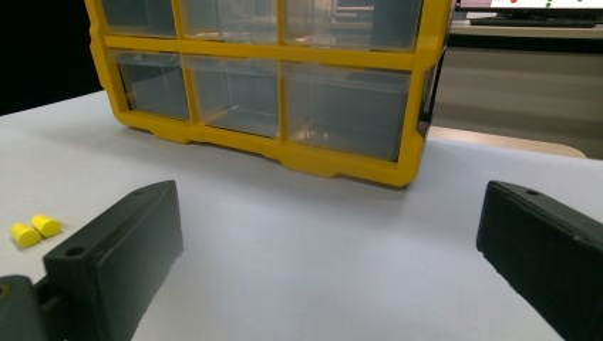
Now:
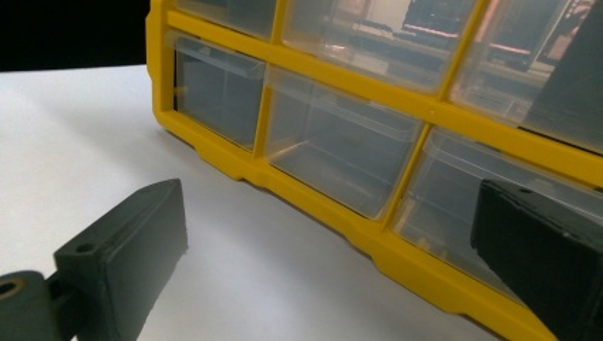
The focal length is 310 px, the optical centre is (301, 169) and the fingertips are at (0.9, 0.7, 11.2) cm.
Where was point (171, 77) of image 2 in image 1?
[121, 86]
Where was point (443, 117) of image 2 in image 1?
[284, 53]
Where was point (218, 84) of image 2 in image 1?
[159, 85]
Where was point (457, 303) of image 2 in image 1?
[333, 168]
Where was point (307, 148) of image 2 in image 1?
[236, 111]
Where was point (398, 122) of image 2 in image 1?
[264, 65]
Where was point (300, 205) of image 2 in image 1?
[231, 145]
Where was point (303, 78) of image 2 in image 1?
[205, 56]
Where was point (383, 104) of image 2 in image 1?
[253, 57]
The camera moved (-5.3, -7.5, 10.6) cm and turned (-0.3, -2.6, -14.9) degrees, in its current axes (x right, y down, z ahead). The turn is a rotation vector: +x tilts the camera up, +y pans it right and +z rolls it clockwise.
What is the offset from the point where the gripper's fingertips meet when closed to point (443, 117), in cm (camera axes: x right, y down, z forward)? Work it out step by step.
Match in image 1: (284, 53)
Lens distortion: small
Corrected for the turn = (284, 53) rotated by (0.3, 2.6, 14.9) degrees = (329, 52)
Shift in x = 329 - 443 = -114 px
Pixels from centre = 329 - 301 = 28 px
Depth = (focal length * move right - pixels from centre * move ahead) / shift = (310 * (-5.3) - 28 * 10.6) / (-114) = (-1643 - 296.8) / (-114) = -1939.8 / (-114) = 17.0 cm
Right of the camera = (x - centre x) * depth / focal length = (443 - 301) * 17.0 / 310 = 7.8 cm
Down from the camera = (y - centre y) * depth / focal length = (117 - 169) * 17.0 / 310 = -2.9 cm
Offset = (right, down, depth) - fingertips = (7.8, -2.9, 17.0) - (0.9, 0.7, 11.2) = (6.9, -3.6, 5.8) cm
Would the fingertips close on that exact spot? no
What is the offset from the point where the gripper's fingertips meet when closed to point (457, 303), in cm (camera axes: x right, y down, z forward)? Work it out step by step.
Match in image 1: (333, 168)
Lens distortion: small
Corrected for the turn = (333, 168) rotated by (0.3, 2.6, 14.9) degrees = (347, 177)
Shift in y = 177 - 303 = -126 px
Pixels from centre = 177 - 169 = 8 px
Depth = (focal length * move down - pixels from centre * move ahead) / shift = (310 * (-7.5) - 8 * 10.6) / (-126) = (-2325 - 84.8) / (-126) = -2409.8 / (-126) = 19.1 cm
Right of the camera: about 9.8 cm
Down from the camera: about 8.3 cm
Offset = (right, down, depth) - fingertips = (9.8, 8.3, 19.1) - (0.9, 0.7, 11.2) = (8.9, 7.6, 7.9) cm
Would the fingertips close on that exact spot? no
